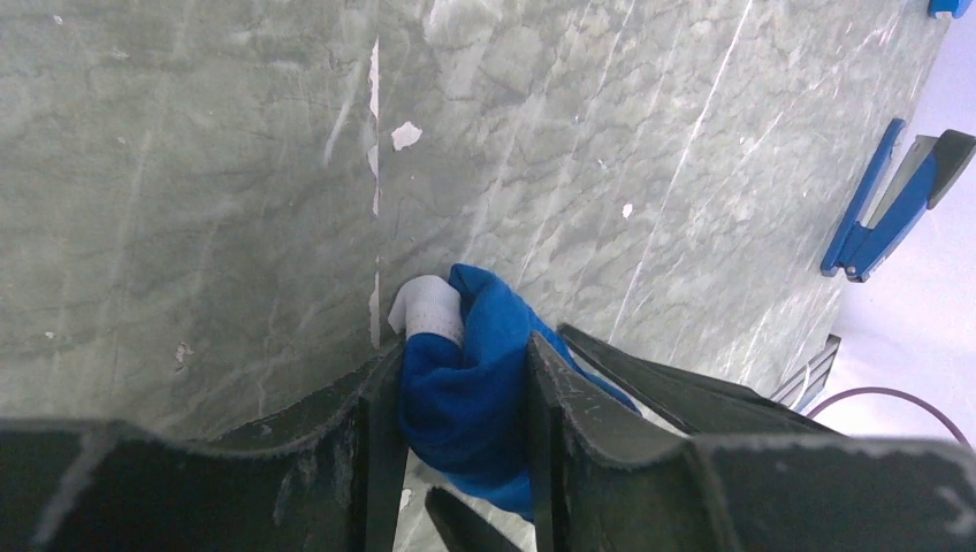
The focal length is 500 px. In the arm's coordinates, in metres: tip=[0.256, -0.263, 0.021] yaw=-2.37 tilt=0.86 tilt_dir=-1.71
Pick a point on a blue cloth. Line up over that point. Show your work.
Blue cloth: pixel (462, 391)
Where the gripper would land: (440, 322)
Gap right in the picture ≈ -0.018 m (as if seen from straight overhead; perspective puts the point's pixel right of the landing spot)
Gap up in the picture ≈ -0.001 m
Picture right, in the arm's axes = (cos(yaw), sin(yaw)) = (cos(-2.37), sin(-2.37)) = (-0.717, -0.697)
Picture up, in the arm's axes = (-sin(yaw), cos(yaw)) = (0.697, -0.717)
Move = gap right * picture right + gap up * picture up = -0.018 * (-0.717, -0.697) + (-0.001) * (0.697, -0.717) = (0.012, 0.013) m
New position = tip + move = (0.256, -0.263) + (0.012, 0.013) = (0.268, -0.250) m
Length of the move = sqrt(0.012^2 + 0.013^2) = 0.018 m
Lined up before the move (within 0.02 m)? 0.018 < 0.02, so yes
